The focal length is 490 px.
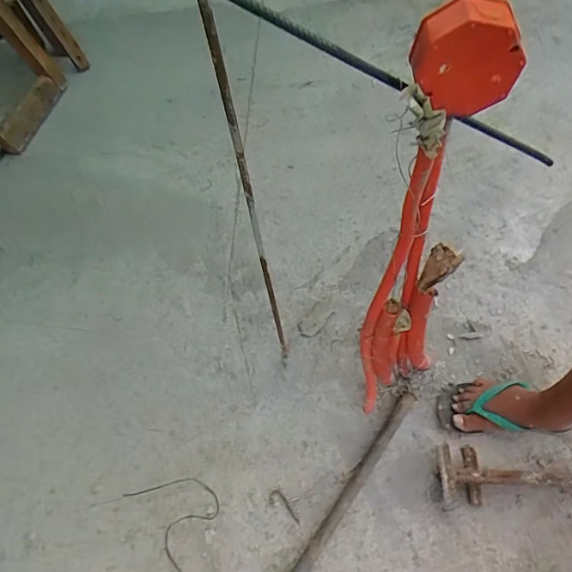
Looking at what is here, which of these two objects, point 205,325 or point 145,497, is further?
point 205,325

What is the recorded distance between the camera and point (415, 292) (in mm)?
794

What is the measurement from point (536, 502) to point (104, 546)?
81.1cm

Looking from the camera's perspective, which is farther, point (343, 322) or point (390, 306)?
point (343, 322)

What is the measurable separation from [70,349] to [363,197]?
849mm

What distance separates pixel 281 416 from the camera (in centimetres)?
103.7

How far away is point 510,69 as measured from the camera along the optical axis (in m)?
0.48

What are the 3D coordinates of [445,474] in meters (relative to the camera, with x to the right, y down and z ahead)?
(0.293, 0.347, 0.894)

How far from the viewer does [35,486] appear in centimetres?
98.0

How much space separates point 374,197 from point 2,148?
1.33 m

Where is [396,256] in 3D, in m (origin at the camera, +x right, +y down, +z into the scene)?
(0.159, -0.042, 0.705)

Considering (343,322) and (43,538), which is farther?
(343,322)

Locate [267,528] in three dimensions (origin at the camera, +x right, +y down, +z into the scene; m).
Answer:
(-0.034, 0.451, 0.911)

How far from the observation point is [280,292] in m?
1.22

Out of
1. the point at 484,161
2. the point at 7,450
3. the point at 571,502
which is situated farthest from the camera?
the point at 484,161

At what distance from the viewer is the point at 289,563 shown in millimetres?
876

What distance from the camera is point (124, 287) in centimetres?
129.5

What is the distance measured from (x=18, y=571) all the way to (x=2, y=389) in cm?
40.2

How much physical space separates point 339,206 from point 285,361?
1.608 ft

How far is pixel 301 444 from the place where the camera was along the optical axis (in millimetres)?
999

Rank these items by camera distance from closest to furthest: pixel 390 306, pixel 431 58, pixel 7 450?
pixel 431 58, pixel 390 306, pixel 7 450

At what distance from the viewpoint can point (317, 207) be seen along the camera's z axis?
4.516 feet

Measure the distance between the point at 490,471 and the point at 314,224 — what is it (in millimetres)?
737
